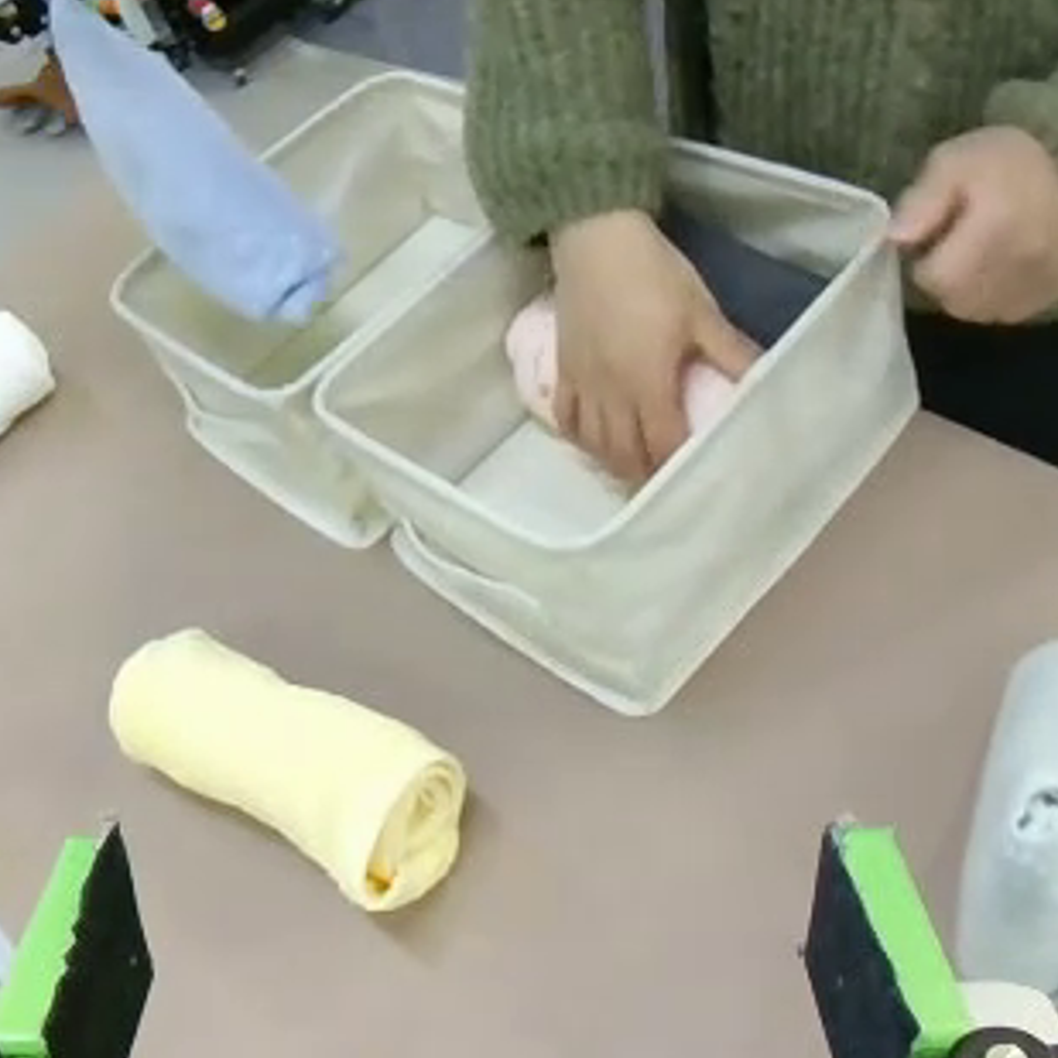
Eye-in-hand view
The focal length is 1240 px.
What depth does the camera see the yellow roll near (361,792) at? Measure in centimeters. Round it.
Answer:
I'd say 58 cm.
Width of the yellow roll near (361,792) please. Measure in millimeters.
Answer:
About 75 mm across.
